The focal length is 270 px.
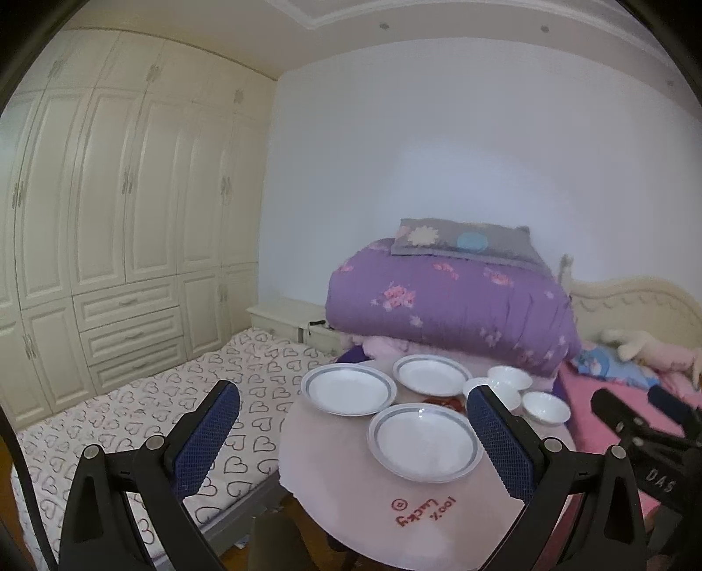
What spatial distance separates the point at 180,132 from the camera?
133.7 centimetres

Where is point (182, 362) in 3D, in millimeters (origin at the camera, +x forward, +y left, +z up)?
(1199, 842, -272)

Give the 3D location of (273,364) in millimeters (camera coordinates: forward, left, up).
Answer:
(1191, 341, -251)

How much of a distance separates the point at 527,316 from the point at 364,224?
1247 mm

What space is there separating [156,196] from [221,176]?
1.798 feet

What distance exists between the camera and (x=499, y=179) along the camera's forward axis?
1.27m

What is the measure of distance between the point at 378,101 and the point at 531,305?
1636mm

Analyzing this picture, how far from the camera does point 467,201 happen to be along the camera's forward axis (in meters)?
1.37

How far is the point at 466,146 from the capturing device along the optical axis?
1307 mm

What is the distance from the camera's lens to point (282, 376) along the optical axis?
1.11 metres

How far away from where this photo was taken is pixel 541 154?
3.572 feet

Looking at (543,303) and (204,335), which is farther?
(204,335)

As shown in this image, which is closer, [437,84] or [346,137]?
[437,84]

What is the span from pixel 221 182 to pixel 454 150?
1.62 metres

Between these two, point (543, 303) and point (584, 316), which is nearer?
point (543, 303)

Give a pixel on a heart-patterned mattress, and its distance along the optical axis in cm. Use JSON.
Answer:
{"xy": [145, 413], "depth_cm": 73.2}

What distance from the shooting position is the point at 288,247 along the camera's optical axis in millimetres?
2036

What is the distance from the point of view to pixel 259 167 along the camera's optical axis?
2.01 m
